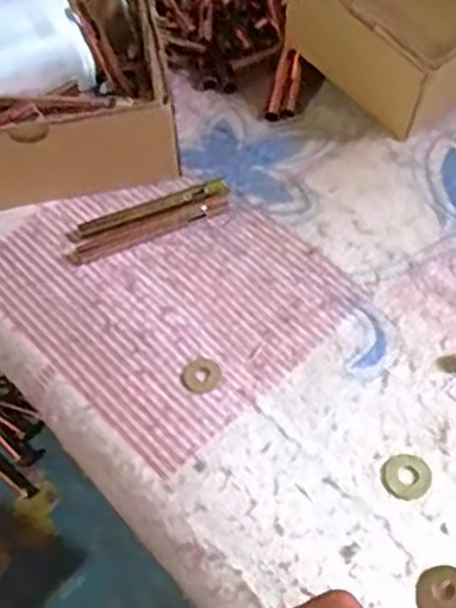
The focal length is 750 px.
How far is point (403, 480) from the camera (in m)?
0.398
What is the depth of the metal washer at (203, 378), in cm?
43.2
